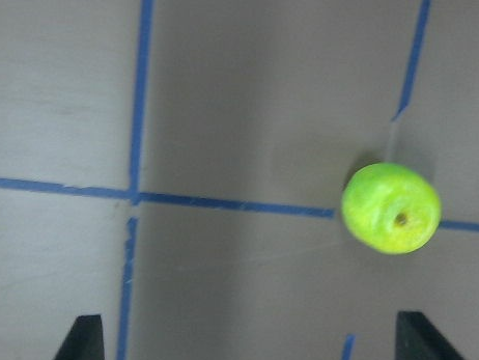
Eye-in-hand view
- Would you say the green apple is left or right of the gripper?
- Right
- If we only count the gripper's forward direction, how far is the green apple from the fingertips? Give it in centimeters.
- Approximately 28.0 centimeters
